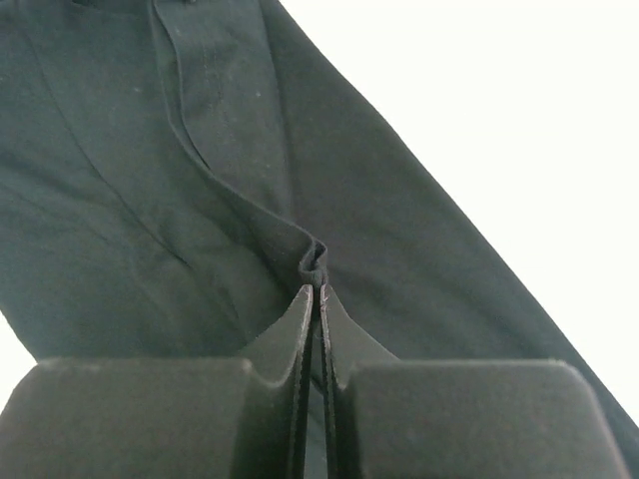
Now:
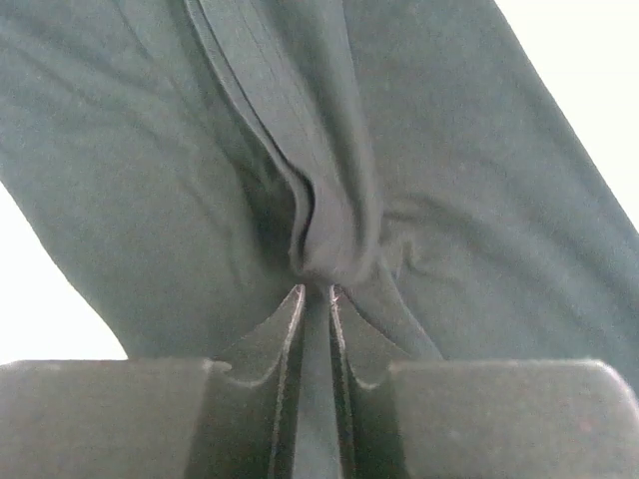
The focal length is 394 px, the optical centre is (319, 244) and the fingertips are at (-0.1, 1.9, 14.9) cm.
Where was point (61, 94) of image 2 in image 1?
[28, 211]
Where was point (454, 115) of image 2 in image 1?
[353, 194]
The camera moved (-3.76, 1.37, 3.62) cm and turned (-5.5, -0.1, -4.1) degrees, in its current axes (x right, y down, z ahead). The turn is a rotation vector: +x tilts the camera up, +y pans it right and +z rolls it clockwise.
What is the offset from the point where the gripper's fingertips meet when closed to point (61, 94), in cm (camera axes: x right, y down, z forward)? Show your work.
Same point in image 1: (28, 211)
Lens distortion: small
Without the rotation = (28, 211) rotated by (5.5, 0.1, 4.1) degrees = (29, 151)
Shift in y = 151 − 94 = 57 px
Pixels from centre = 151 − 244 = -93 px
Depth = (focal length × move down − pixels from centre × move ahead) / shift = (394 × 1.37 − (-93) × 3.62) / 57 = (539.78 − (-336.66)) / 57 = 876.44 / 57 = 15.4 cm
Right of the camera ≈ -10.3 cm
Down from the camera ≈ -6.0 cm
Offset = (right, down, depth) − fingertips = (-10.3, -6.0, 15.4) − (-0.1, 1.9, 14.9) = (-10.2, -7.9, 0.5) cm
Would closing now pinch that exact spot? no
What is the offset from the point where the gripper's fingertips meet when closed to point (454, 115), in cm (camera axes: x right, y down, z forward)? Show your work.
Same point in image 1: (353, 194)
Lens distortion: small
Without the rotation = (353, 194) rotated by (5.5, 0.1, 4.1) degrees = (359, 158)
Shift in x = 359 − 454 = -95 px
Pixels from centre = 359 − 319 = 40 px
Depth = (focal length × move right − pixels from centre × move ahead) / shift = (394 × (-3.76) − 40 × 3.62) / (-95) = (-1481.44 − 144.8) / (-95) = -1626.24 / (-95) = 17.1 cm
Right of the camera = (x − centre x) × depth / focal length = (454 − 319) × 17.1 / 394 = 5.9 cm
Down from the camera = (y − centre y) × depth / focal length = (115 − 244) × 17.1 / 394 = -5.6 cm
Offset = (right, down, depth) − fingertips = (5.9, -5.6, 17.1) − (-0.1, 1.9, 14.9) = (6.0, -7.5, 2.2) cm
Would closing now pinch that exact spot? no
